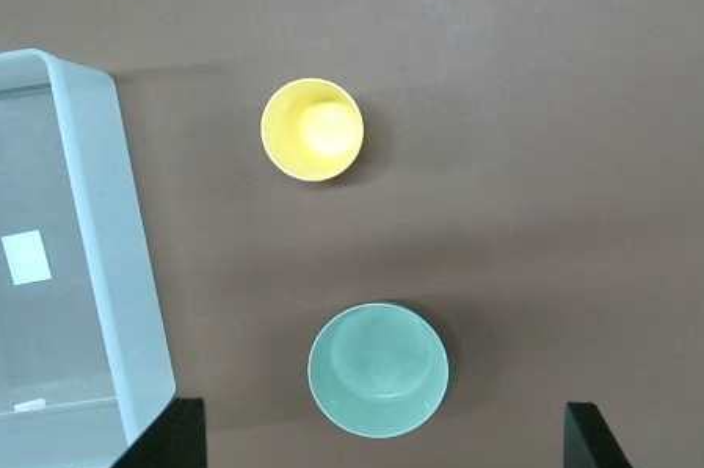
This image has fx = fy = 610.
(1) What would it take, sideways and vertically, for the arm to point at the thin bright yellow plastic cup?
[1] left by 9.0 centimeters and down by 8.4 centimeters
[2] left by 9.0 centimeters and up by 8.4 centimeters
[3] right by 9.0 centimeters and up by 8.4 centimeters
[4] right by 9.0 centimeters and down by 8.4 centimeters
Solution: 2
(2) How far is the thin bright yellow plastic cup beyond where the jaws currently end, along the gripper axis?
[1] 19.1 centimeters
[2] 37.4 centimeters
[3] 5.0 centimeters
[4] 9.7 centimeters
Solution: 2
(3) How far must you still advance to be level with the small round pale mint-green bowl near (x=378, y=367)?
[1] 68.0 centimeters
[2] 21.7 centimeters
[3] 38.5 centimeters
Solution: 3
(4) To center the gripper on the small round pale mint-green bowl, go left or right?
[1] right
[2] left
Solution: 2
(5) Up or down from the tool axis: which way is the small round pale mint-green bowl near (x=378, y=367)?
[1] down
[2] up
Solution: 1
